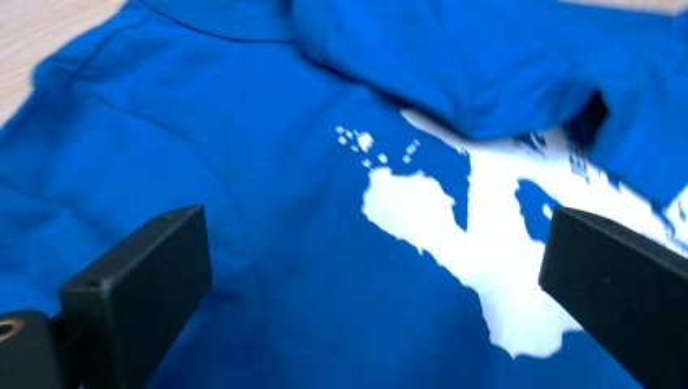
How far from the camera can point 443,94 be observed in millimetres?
156

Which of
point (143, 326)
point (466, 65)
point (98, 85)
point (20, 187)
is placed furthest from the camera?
point (466, 65)

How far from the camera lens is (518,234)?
0.124 m

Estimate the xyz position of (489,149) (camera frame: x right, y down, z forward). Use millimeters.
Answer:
(59, -18, 143)

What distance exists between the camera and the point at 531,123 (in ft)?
0.494

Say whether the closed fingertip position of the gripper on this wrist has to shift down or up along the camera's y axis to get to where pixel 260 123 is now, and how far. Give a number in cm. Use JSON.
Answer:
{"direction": "up", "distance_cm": 3.6}

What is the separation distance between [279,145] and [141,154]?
0.050 m

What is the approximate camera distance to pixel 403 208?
4.95 inches

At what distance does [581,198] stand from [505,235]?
3.8 centimetres

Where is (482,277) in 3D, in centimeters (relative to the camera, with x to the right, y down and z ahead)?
(4.5, 2.7, 11.5)

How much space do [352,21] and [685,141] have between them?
0.156 meters

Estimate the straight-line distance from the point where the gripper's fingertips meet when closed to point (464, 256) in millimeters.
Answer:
34

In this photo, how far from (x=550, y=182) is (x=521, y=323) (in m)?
0.059

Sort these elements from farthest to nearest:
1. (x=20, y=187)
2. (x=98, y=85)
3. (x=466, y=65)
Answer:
1. (x=466, y=65)
2. (x=98, y=85)
3. (x=20, y=187)

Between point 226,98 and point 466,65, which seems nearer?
point 226,98

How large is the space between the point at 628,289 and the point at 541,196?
0.244 ft

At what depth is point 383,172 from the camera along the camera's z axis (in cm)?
13.3

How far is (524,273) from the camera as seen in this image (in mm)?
116

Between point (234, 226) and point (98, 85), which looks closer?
point (234, 226)

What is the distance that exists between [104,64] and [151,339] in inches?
5.03

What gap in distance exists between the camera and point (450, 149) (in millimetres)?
141

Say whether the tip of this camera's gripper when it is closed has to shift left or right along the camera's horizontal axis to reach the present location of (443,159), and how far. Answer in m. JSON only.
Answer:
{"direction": "right", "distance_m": 0.030}

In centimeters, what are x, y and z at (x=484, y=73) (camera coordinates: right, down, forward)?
(6.6, -5.7, 16.6)

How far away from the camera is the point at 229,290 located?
0.106m

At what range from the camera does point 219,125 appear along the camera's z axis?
0.453ft

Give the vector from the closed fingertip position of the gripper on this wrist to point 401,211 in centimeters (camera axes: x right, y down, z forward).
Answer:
(1.1, -0.1, 1.2)

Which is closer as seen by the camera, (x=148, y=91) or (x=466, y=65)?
(x=148, y=91)
